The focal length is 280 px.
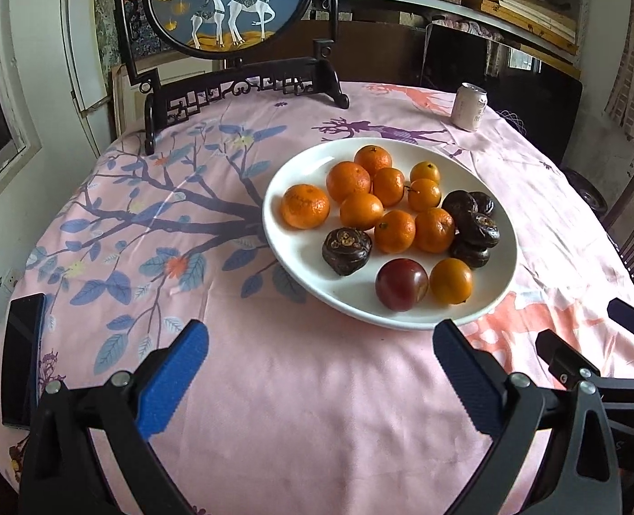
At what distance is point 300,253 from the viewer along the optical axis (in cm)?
23.9

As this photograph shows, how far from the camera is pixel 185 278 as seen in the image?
9.28 inches

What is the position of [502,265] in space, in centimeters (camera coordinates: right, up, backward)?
(17.3, -1.0, -21.9)

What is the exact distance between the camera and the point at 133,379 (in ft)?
0.222

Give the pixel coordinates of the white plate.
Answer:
(301, 266)

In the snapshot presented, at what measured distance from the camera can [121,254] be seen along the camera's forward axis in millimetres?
251

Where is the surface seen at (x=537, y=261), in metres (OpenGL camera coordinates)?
(0.257, -0.008, -0.249)

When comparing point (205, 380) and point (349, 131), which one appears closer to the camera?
point (205, 380)

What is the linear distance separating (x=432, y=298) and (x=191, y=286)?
20.9 cm

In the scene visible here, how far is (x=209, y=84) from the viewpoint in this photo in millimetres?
411

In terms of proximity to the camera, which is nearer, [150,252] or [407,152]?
[150,252]

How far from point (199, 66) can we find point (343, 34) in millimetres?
640

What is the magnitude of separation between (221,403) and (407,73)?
1.284 m

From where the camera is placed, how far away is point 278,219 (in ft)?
0.818

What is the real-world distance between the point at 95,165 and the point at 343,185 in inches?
17.39

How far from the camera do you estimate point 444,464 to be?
13.9cm

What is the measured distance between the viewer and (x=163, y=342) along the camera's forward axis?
19.4 centimetres

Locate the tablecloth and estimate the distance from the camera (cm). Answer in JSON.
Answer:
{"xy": [274, 407], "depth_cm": 17.0}
